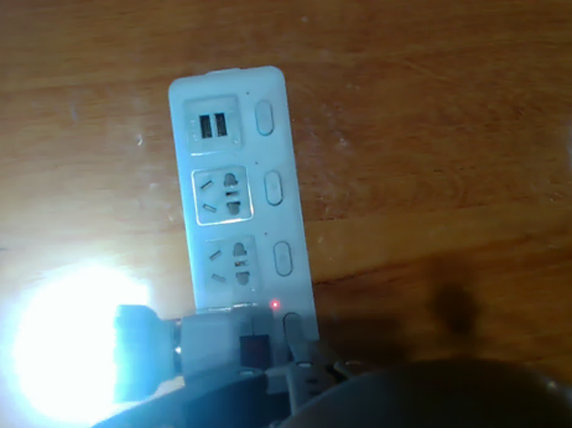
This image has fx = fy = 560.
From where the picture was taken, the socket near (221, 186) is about 330 mm away.
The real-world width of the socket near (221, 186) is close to 33 mm.
